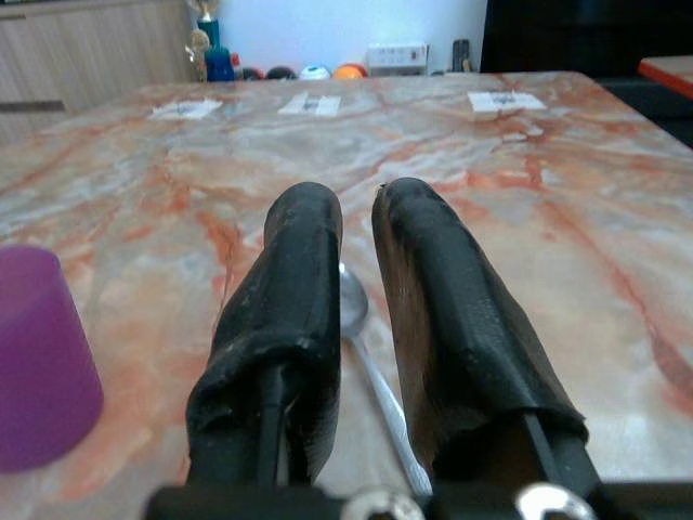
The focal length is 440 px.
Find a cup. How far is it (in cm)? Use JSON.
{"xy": [38, 347], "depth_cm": 17.6}
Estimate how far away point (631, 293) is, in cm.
28.0
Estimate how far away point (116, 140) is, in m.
0.632
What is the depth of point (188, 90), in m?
0.885
